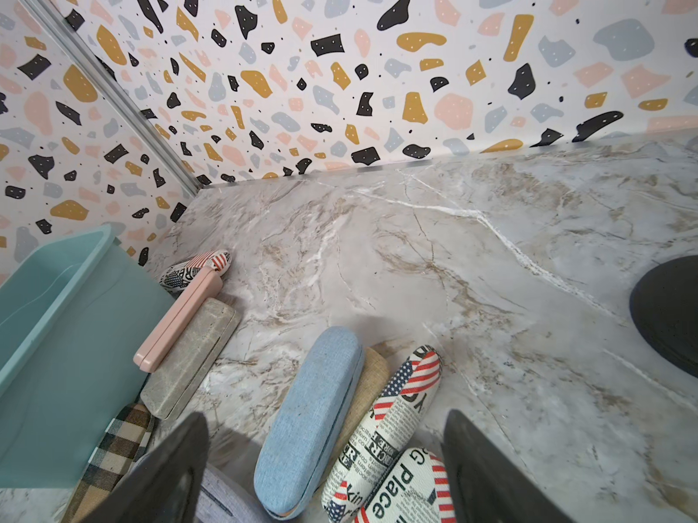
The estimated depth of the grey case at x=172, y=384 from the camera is 0.393 m.
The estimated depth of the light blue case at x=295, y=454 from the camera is 0.250 m.
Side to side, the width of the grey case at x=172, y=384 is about 0.066 m.
